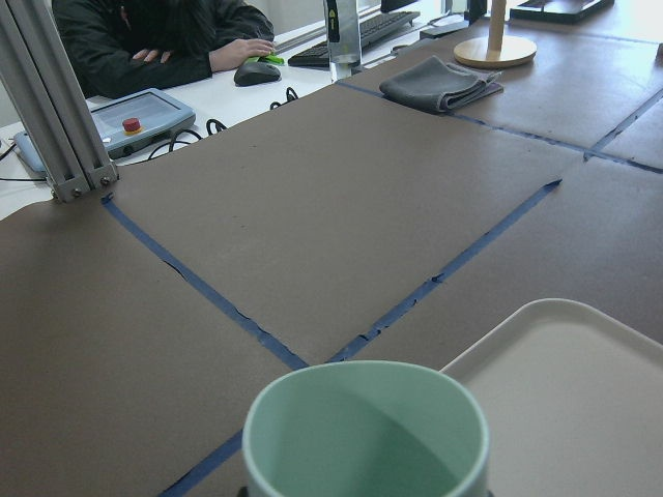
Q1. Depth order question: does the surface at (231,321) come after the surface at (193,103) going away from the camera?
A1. no

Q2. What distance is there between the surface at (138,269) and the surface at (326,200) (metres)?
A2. 0.189 m

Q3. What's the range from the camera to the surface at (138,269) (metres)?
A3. 0.424 m

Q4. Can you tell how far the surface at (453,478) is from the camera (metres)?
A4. 0.141 m

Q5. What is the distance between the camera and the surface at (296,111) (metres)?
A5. 0.684 m

